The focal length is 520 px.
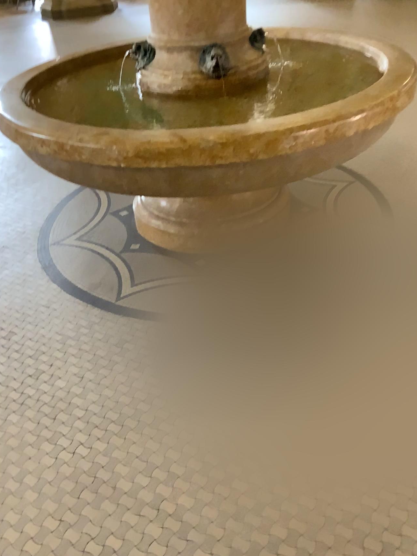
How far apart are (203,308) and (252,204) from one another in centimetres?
68

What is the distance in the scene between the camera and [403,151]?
3532mm

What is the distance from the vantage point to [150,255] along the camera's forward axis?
2.67 metres

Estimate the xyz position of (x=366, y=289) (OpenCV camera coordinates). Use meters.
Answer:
(0.70, 0.05, 2.30)

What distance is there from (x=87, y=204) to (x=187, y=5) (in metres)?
1.38

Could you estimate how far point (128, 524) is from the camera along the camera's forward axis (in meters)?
1.48

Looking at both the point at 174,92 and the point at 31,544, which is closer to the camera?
the point at 31,544

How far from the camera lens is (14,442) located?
1.75 metres

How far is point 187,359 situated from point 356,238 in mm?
1171

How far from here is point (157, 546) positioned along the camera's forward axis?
143 centimetres

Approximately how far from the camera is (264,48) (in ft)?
9.67

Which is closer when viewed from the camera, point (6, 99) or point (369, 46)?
point (6, 99)

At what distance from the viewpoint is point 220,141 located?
69.0 inches

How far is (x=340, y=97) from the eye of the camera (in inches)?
97.4

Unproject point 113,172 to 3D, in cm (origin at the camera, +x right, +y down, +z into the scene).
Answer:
(-35, -39, 193)

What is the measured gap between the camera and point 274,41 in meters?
3.05

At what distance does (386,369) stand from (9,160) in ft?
10.6

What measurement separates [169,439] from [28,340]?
83cm

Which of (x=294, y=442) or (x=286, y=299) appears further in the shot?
(x=286, y=299)

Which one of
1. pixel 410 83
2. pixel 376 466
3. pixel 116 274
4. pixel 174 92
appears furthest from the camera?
pixel 116 274

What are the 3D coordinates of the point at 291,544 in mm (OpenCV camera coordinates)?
(225, 722, 1407)

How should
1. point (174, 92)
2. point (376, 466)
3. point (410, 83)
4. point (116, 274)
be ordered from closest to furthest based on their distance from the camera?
point (376, 466)
point (410, 83)
point (174, 92)
point (116, 274)

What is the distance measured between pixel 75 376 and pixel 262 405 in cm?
73
